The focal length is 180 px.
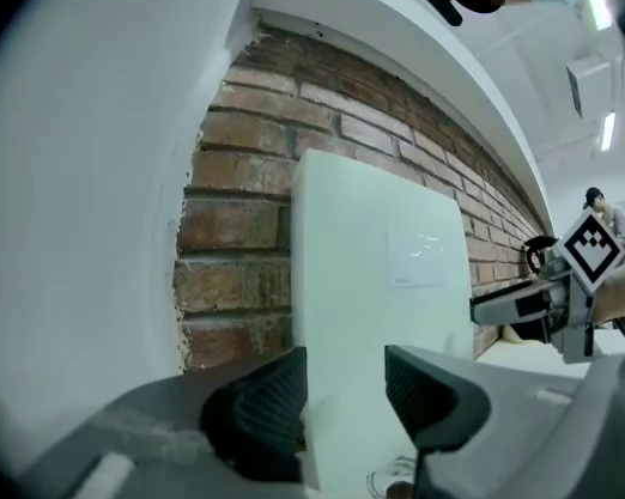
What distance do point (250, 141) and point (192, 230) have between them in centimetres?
11.9

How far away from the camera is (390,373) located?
7.9 centimetres

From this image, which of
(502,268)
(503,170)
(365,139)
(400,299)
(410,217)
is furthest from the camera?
(503,170)

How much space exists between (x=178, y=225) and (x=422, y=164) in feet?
1.286

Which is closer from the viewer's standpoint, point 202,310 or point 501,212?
point 202,310

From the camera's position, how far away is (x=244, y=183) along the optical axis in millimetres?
187

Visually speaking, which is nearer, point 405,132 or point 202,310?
point 202,310

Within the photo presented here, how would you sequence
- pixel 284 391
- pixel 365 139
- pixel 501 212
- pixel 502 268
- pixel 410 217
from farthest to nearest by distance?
pixel 501 212
pixel 502 268
pixel 365 139
pixel 410 217
pixel 284 391

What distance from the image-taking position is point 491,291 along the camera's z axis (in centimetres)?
33.0

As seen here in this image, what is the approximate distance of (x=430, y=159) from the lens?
311mm

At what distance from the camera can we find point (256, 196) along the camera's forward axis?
18.9 cm

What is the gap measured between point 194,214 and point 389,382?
8.23 inches

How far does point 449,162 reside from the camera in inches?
13.49

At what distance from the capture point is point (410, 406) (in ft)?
0.180

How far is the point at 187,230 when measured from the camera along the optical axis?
162 millimetres

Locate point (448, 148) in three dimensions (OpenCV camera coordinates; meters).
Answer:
(0.338, -0.269, 0.354)

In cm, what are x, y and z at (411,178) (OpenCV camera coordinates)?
(16.9, -12.7, 27.6)

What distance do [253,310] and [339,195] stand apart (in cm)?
13.2

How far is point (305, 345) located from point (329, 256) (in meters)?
0.066

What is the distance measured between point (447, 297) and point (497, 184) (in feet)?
2.364

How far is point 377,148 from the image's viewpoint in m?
0.260

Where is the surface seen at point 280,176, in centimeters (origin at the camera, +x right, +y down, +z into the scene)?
(-3.7, -8.3, 20.1)

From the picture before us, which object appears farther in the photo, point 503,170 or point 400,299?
point 503,170
